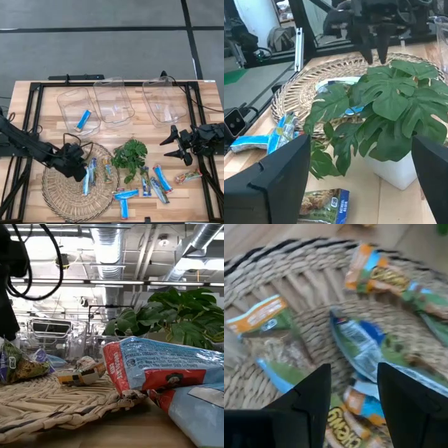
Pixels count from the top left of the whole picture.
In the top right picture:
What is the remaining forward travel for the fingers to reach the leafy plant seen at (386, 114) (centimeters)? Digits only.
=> 7.2
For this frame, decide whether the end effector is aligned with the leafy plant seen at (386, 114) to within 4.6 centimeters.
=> yes
